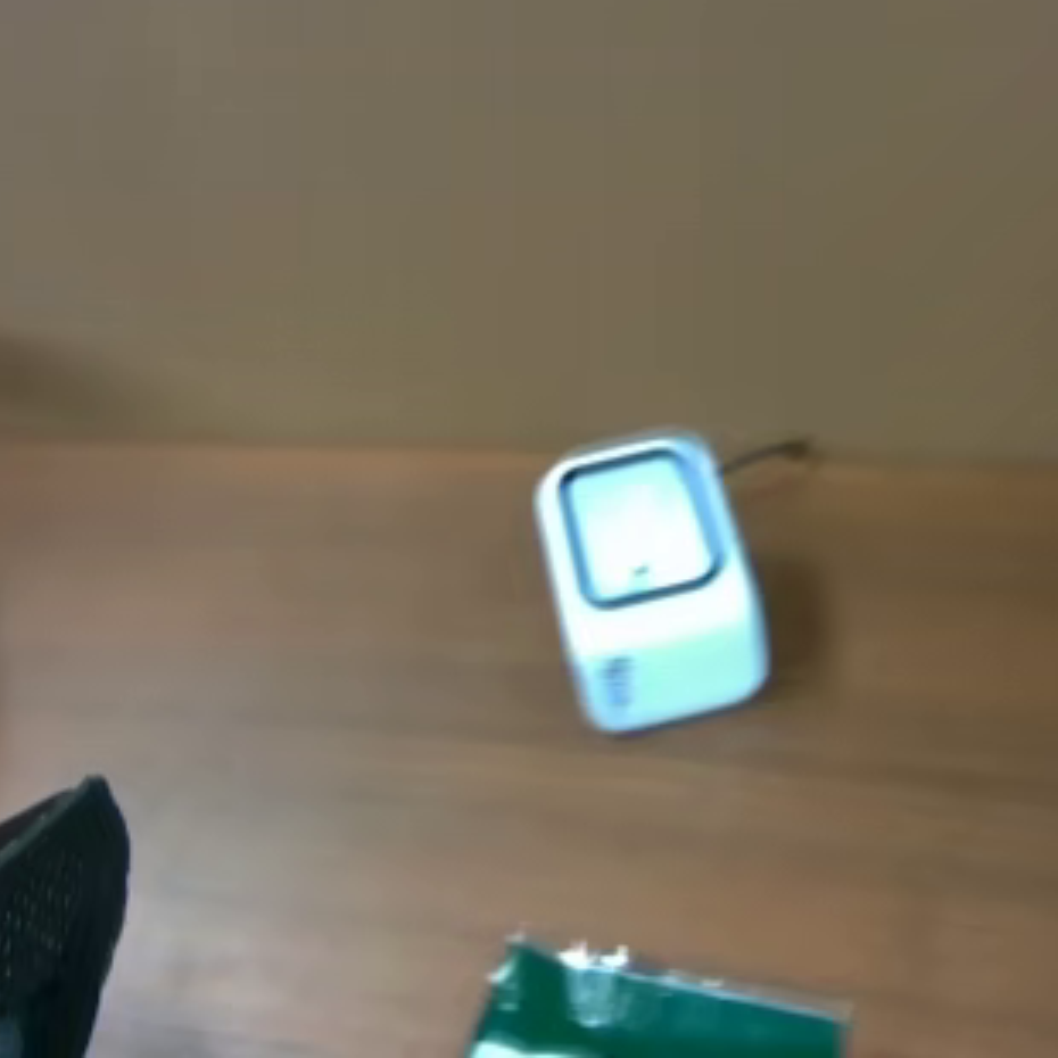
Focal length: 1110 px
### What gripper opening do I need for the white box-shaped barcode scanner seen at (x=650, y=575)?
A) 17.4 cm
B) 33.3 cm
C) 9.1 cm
C)

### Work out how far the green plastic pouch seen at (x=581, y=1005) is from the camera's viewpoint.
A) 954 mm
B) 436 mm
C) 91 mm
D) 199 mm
B)

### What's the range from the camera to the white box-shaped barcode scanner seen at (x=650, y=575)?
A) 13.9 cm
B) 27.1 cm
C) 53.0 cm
C)

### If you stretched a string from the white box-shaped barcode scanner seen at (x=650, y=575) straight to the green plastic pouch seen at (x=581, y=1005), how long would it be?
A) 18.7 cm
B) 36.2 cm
A)

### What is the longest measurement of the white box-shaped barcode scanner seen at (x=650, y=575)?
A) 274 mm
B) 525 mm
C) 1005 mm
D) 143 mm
D)

